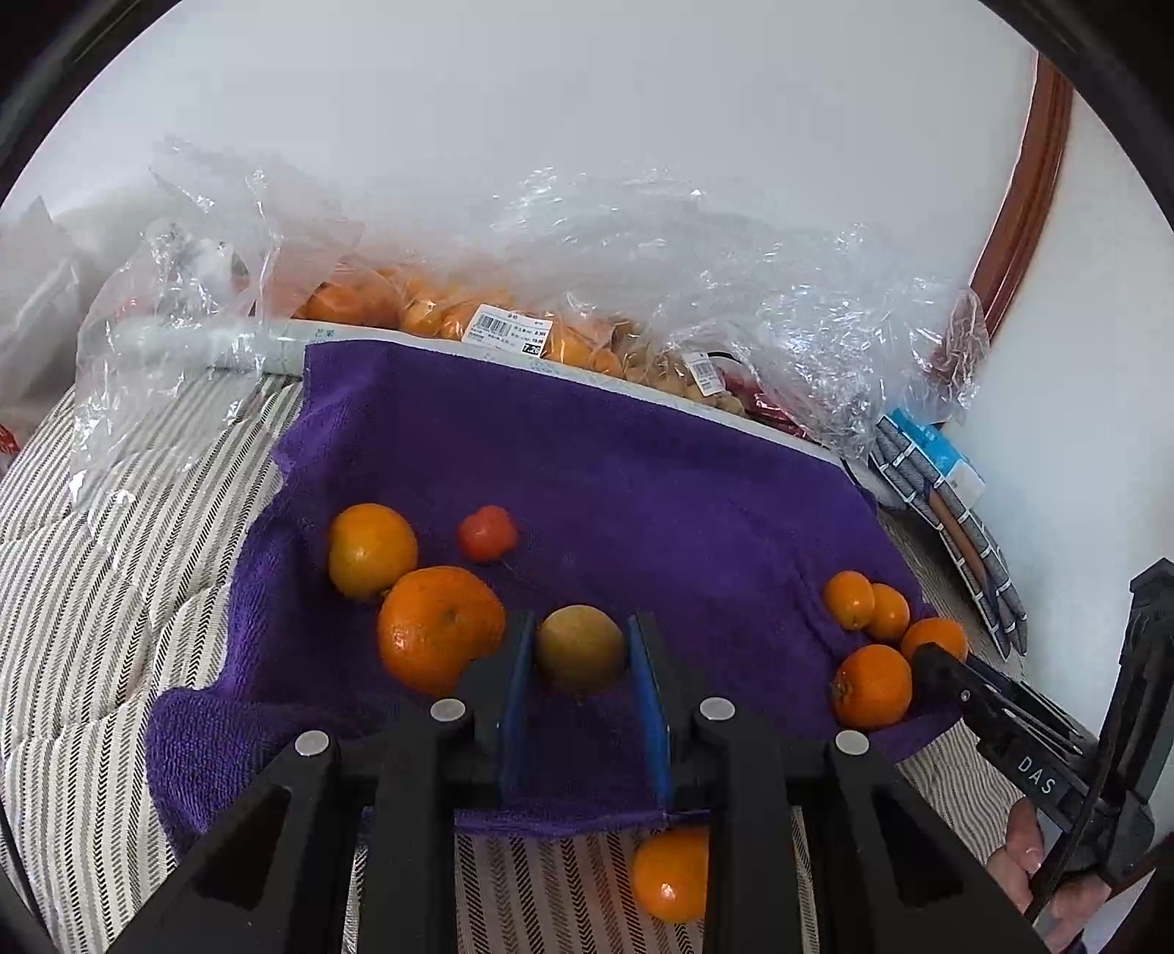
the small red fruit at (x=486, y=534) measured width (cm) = 2.3
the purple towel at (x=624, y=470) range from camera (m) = 0.251
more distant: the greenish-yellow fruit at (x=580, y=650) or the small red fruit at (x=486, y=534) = small red fruit
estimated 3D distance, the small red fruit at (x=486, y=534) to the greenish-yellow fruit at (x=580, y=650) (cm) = 7.0
